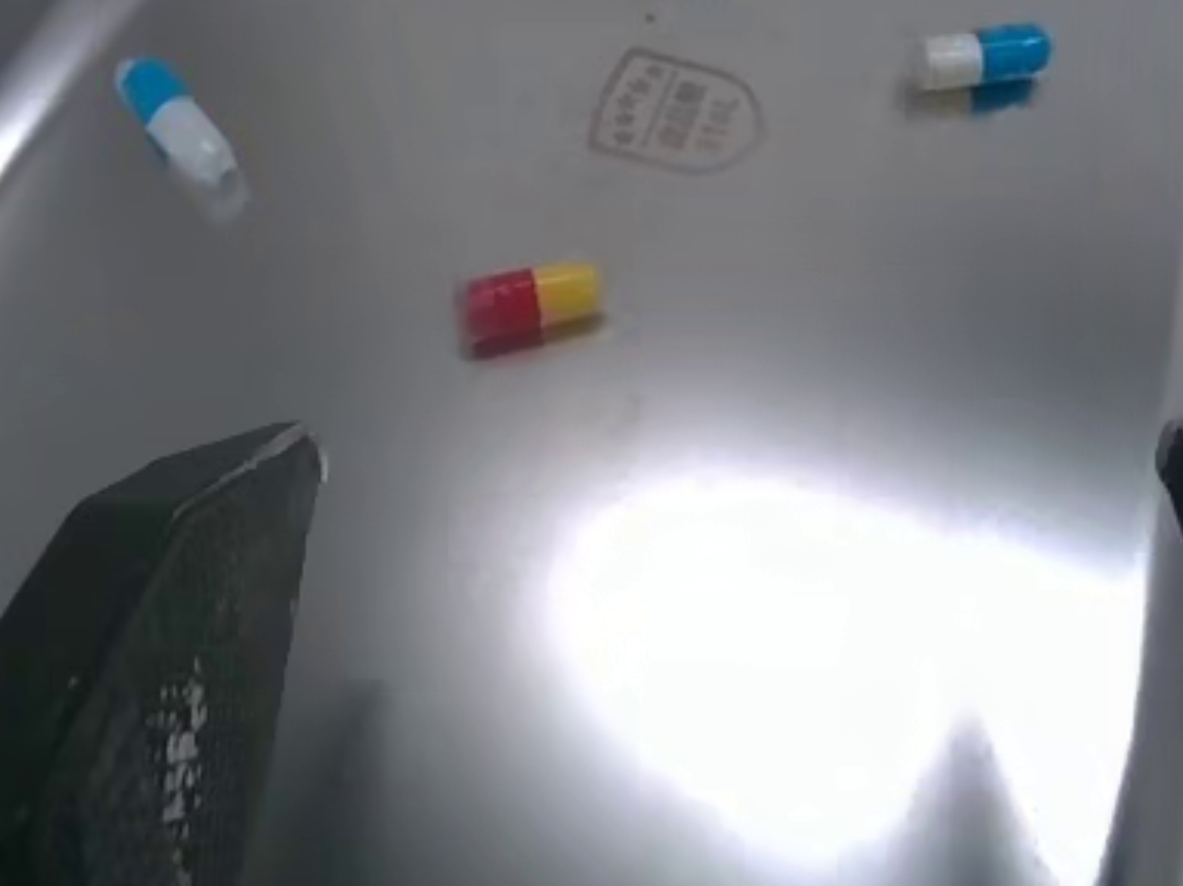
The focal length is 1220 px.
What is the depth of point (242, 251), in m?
0.162
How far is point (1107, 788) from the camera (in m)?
0.128
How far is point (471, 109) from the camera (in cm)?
17.4
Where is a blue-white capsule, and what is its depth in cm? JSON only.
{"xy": [993, 54], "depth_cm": 17.1}
